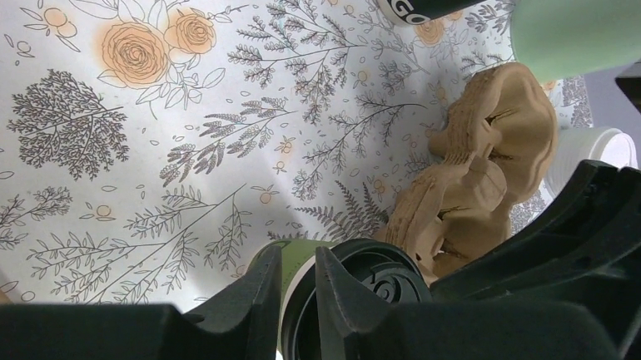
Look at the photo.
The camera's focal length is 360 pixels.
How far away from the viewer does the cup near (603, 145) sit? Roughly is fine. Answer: about 39 cm
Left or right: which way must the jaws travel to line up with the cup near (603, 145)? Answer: right
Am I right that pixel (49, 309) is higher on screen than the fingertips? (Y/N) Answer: N
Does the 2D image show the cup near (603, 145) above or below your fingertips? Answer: above
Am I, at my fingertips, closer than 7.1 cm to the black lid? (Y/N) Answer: Y
